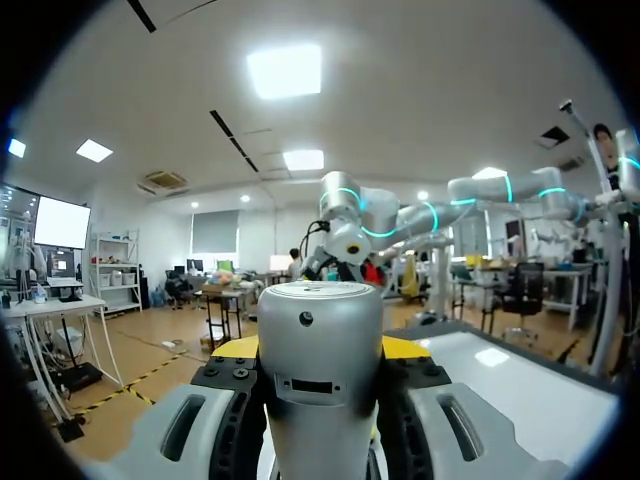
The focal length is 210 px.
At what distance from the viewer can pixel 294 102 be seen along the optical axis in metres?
1.819

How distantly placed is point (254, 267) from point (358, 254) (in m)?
4.790

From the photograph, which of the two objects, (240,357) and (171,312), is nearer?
(240,357)

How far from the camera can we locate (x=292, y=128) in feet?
7.538

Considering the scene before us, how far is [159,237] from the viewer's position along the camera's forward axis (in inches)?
157.73

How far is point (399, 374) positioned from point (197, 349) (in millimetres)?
2697

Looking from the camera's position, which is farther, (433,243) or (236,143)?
(236,143)

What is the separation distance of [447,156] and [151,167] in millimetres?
4926

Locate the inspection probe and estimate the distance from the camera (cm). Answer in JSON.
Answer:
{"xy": [320, 369], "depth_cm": 6.7}

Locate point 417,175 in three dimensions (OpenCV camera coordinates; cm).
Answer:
(183.9, -143.9, 377.1)

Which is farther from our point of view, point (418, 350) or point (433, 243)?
point (433, 243)

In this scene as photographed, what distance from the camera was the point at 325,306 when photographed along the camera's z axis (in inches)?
2.76

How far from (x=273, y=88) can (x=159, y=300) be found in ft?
15.926

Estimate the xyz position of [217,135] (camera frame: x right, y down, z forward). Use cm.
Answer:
(-137.4, -143.4, 217.9)

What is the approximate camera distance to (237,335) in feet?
8.198

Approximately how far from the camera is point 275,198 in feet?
15.246

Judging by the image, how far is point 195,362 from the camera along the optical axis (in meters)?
1.653

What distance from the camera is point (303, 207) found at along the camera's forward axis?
5139 mm
